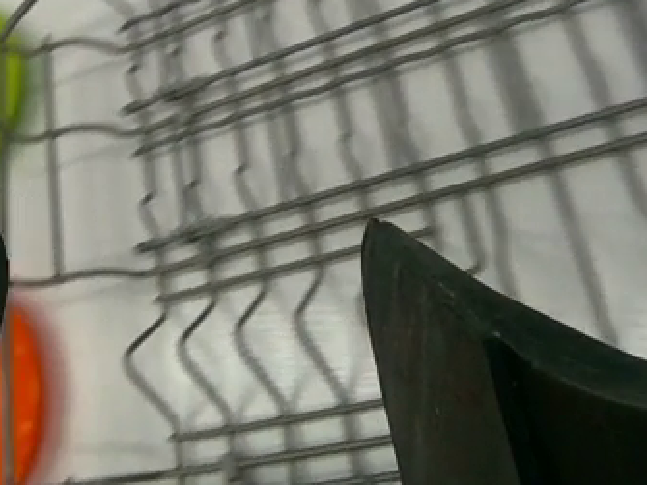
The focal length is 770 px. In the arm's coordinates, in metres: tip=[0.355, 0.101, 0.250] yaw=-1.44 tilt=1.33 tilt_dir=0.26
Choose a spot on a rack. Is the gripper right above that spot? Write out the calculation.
Rack: at (400, 2)
Spot straight below the gripper: (452, 372)
Gap right in the image ≈ 0.001 m
Gap up in the image ≈ 0.182 m
Image right, in the arm's axes = (cos(yaw), sin(yaw)) = (cos(-1.44), sin(-1.44)) = (0.130, -0.991)
Image up, in the arm's axes = (-sin(yaw), cos(yaw)) = (0.991, 0.130)
Move = gap right × image right + gap up × image up = 0.001 × (0.130, -0.991) + 0.182 × (0.991, 0.130) = (0.180, 0.023) m
New position = tip + move = (0.355, 0.101) + (0.180, 0.023) = (0.535, 0.124) m
Distance to move = √(0.180² + 0.023²) = 0.181 m
Lined up (within 0.02 m)? 0.181 ≥ 0.02, so no
